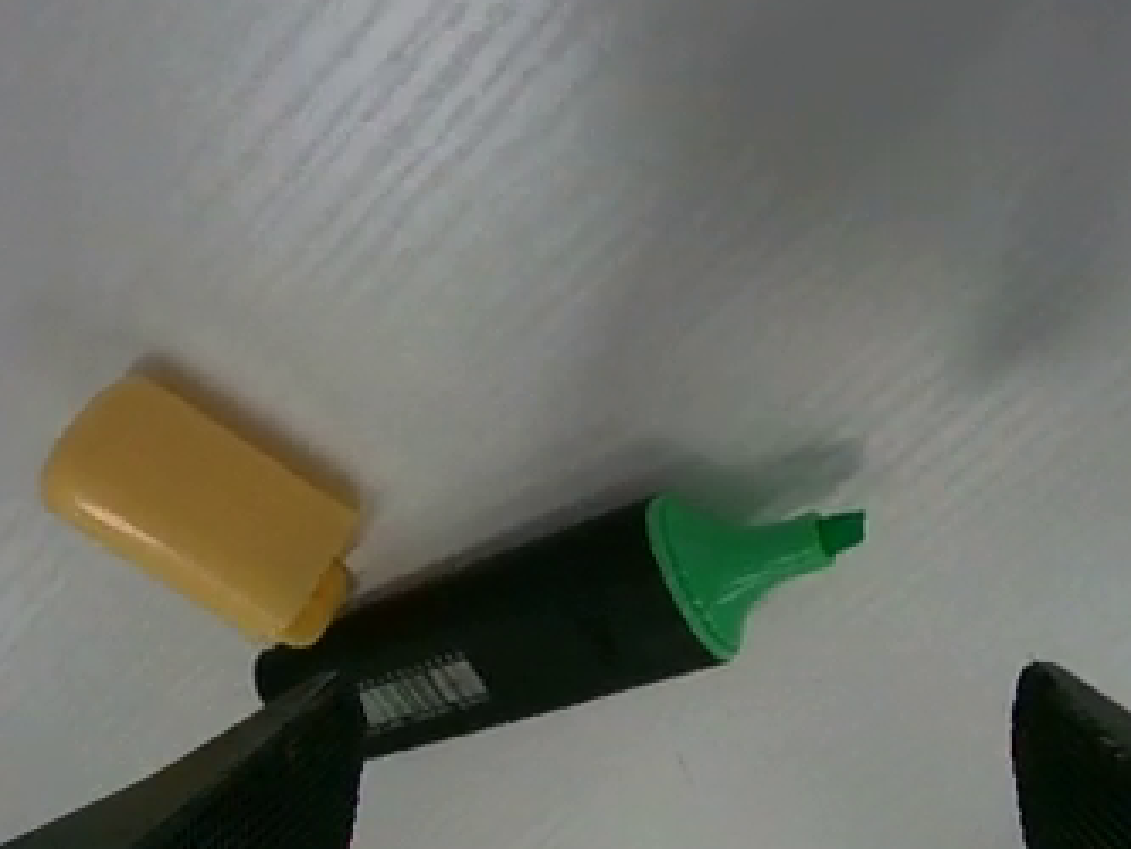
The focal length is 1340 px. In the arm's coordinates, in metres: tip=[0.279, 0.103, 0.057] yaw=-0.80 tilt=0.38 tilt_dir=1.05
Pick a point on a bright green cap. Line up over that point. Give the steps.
Bright green cap: pixel (721, 568)
Spot straight below the gripper: (712, 512)
Offset right in the picture ≈ 0.002 m
Offset up in the picture ≈ -0.007 m
Picture right, in the arm's axes = (cos(yaw), sin(yaw)) = (cos(-0.80), sin(-0.80)) = (0.697, -0.717)
Picture up, in the arm's axes = (-sin(yaw), cos(yaw)) = (0.717, 0.697)
Move = offset right × picture right + offset up × picture up = 0.002 × (0.697, -0.717) + (-0.007) × (0.717, 0.697) = (-0.004, -0.006) m
Target = tip + move = (0.279, 0.103) + (-0.004, -0.006) = (0.275, 0.097) m
Length of the move = √((-0.004)² + (-0.006)²) = 0.007 m
Lined up before moving (within 0.02 m)? 0.007 < 0.02, so yes
